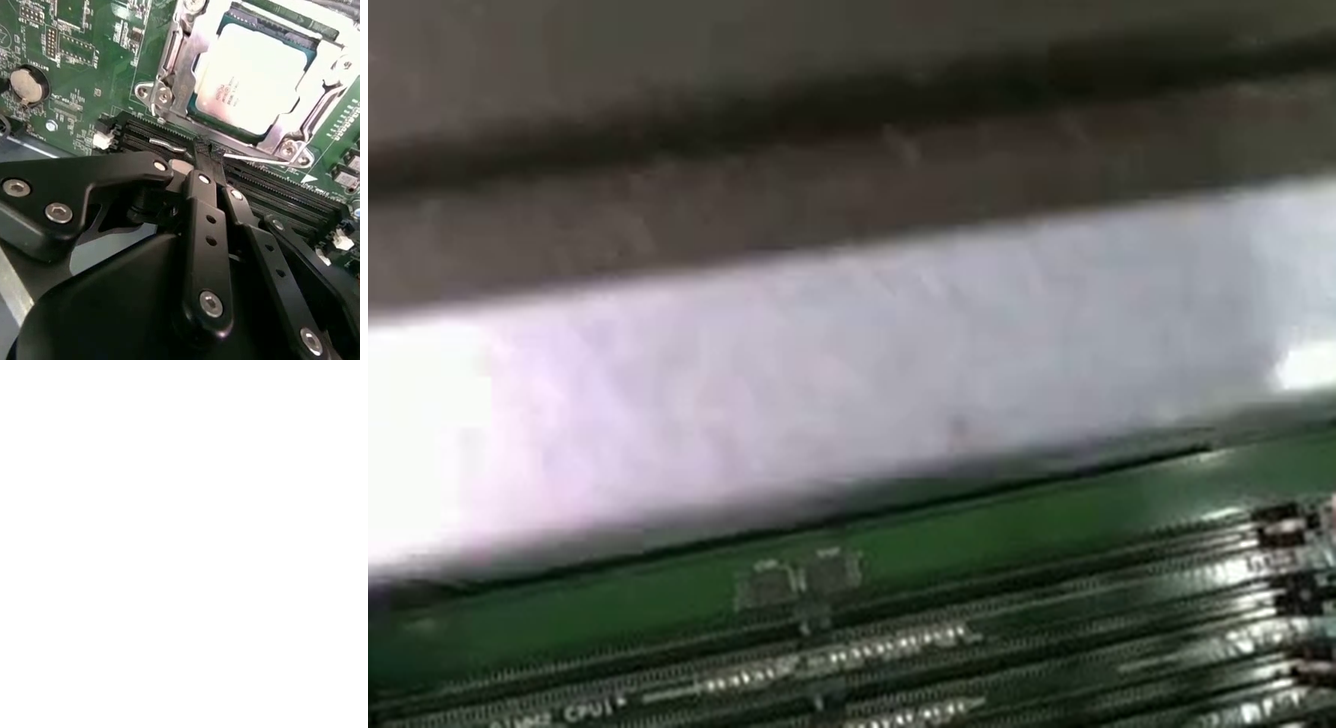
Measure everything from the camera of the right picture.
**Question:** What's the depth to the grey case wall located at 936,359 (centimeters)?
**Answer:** Its depth is about 3.5 centimeters.

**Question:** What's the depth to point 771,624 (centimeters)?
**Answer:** Its depth is about 17.8 centimeters.

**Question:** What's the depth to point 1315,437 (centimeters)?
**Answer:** Its depth is about 18.8 centimeters.

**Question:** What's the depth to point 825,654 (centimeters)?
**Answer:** Its depth is about 17.7 centimeters.

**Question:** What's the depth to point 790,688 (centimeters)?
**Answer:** Its depth is about 17.6 centimeters.

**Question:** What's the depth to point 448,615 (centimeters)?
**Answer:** Its depth is about 17.7 centimeters.

